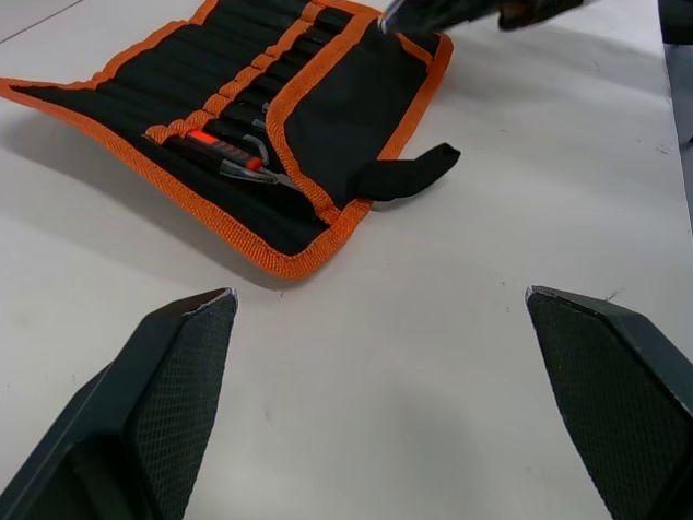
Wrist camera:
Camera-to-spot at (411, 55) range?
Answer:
258 mm
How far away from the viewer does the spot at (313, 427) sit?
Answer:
139 mm
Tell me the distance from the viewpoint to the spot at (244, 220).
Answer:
165 mm
